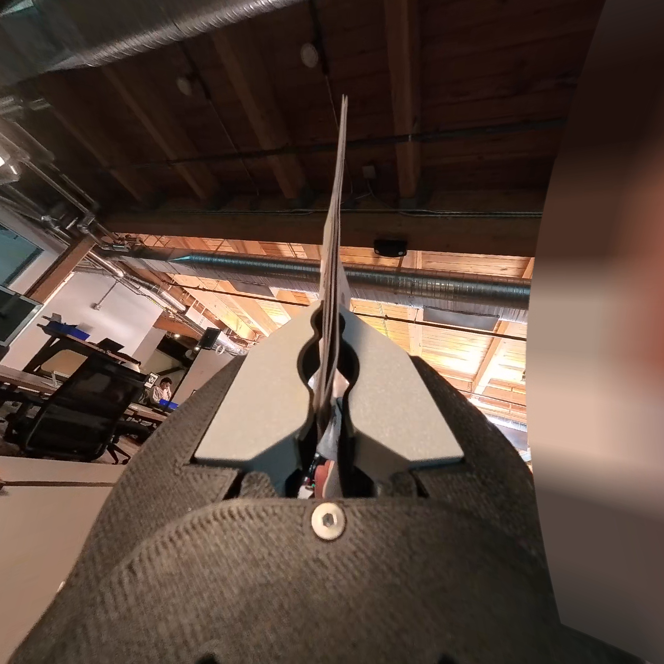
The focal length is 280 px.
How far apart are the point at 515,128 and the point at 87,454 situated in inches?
141.80

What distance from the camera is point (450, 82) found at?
1.939m

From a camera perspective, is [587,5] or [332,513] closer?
[332,513]

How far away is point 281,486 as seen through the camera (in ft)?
0.242

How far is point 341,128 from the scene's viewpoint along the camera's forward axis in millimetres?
140

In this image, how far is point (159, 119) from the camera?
9.173ft

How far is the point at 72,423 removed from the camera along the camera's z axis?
187.9 centimetres

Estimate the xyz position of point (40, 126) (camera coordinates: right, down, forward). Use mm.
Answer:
(-3548, -2500, 3393)

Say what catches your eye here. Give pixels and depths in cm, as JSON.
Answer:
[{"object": "booklet", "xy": [335, 222], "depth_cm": 11.0}, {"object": "office chair", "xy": [82, 409], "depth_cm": 191.2}]

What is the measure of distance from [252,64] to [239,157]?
0.645 m

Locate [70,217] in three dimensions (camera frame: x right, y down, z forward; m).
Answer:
(-4.071, -1.779, 4.335)

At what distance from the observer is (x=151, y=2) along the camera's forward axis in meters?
1.606

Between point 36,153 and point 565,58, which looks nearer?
point 565,58

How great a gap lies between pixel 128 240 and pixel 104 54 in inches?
120.66

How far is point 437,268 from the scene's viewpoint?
3535mm

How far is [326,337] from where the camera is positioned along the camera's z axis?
11.0cm

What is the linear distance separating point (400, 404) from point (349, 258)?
4.028 m

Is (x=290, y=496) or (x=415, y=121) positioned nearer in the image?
(x=290, y=496)
